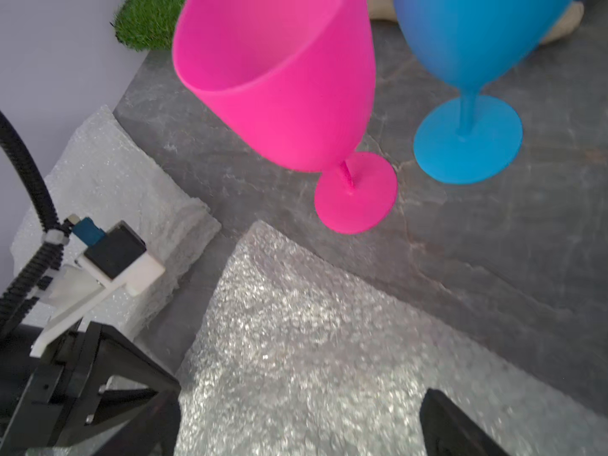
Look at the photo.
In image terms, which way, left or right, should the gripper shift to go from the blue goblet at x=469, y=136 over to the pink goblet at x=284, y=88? Left.
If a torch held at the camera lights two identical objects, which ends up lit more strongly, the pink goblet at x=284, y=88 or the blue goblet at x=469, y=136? The pink goblet.
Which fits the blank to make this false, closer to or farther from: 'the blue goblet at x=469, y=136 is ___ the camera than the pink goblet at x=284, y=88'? Closer to.
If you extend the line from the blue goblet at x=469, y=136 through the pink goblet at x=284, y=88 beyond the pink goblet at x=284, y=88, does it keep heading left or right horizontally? Left.
